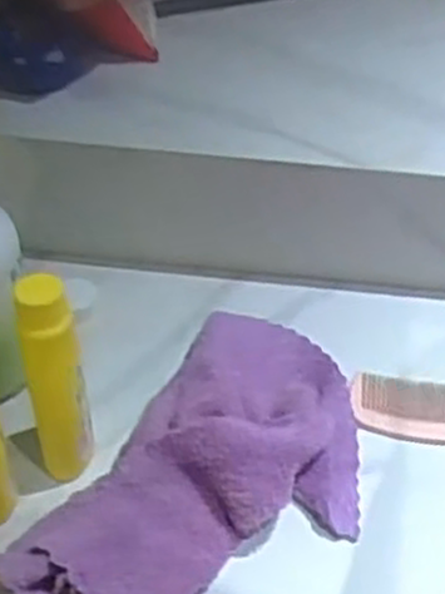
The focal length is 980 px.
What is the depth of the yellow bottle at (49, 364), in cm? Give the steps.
Opposite edges: (37, 273), (72, 480)
Actual size ≈ 11.6 cm
Size in the image = sqrt((72 - 37)^2 + (480 - 273)^2) = 210 px
Distance = focal length * actual size / size in the image = 980 * 11.6 / 210 = 54.1 cm
